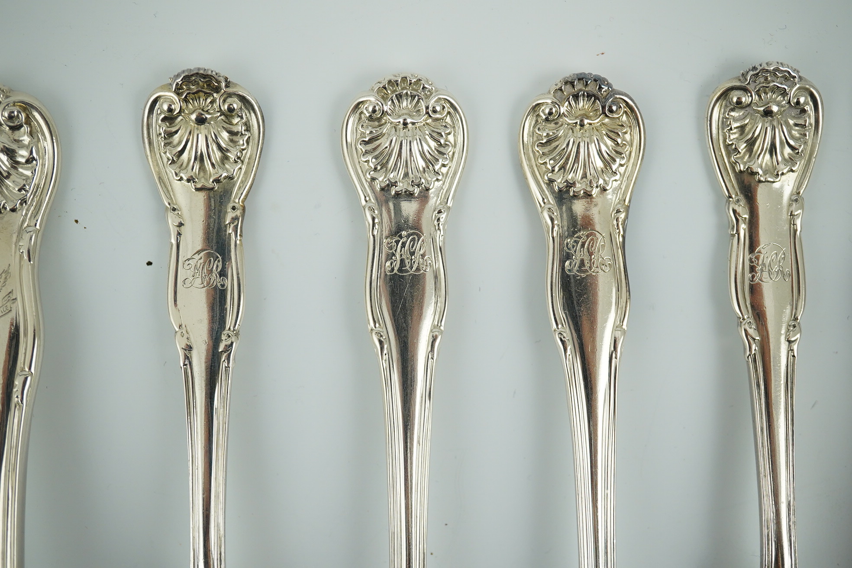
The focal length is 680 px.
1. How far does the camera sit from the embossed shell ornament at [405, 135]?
13.5 centimeters
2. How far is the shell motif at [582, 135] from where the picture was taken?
13.6 centimeters
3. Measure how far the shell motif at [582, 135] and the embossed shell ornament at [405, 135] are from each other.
3.5 centimeters
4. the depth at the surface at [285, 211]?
13.7 centimeters
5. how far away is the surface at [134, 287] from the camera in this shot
13.6 centimeters
